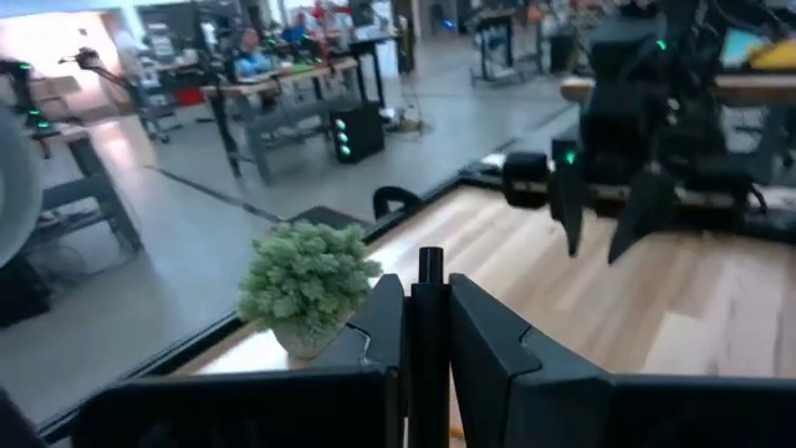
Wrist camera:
Input: how much sideways and how much vertical for the gripper to target the dark pen at x=428, y=336
I need it in mm.
Output: You'd go 3 mm to the left and 2 mm down.
